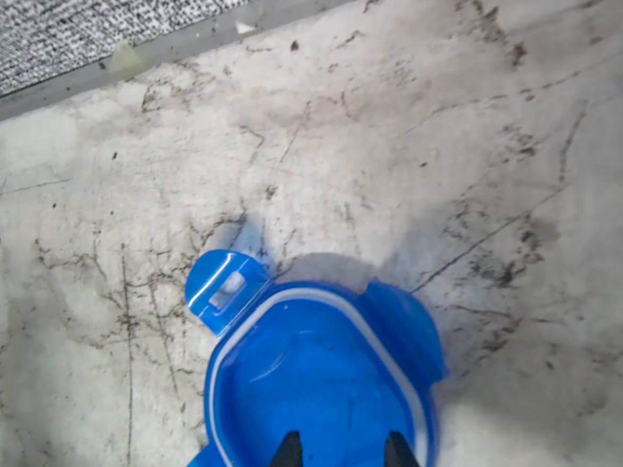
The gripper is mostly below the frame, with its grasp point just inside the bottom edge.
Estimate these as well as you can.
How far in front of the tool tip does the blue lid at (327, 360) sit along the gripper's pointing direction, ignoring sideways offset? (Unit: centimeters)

2.7

